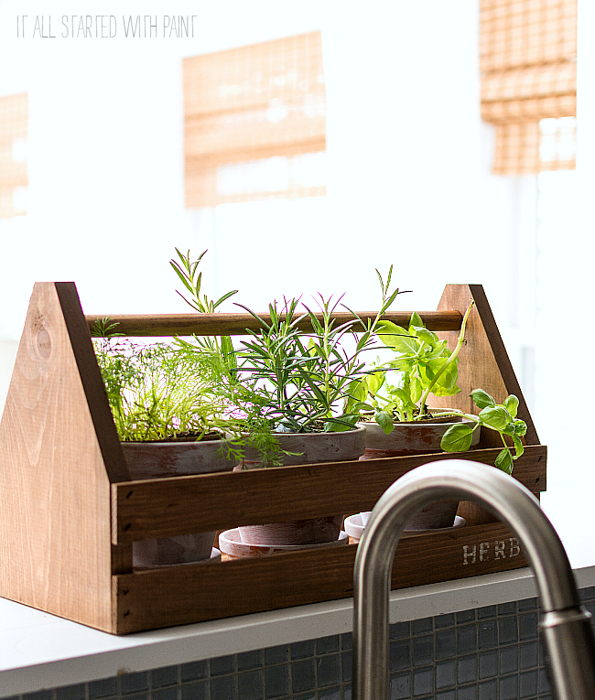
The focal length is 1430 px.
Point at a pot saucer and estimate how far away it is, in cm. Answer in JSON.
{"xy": [265, 550], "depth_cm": 163.6}
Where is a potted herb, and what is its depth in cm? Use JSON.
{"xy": [167, 422], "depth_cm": 159.6}
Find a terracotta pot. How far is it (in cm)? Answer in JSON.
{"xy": [174, 468], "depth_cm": 154.3}
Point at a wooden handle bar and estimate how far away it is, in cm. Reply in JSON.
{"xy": [250, 322], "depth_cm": 170.6}
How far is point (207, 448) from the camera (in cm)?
156.1
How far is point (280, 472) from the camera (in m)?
1.572
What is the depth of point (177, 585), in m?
1.519
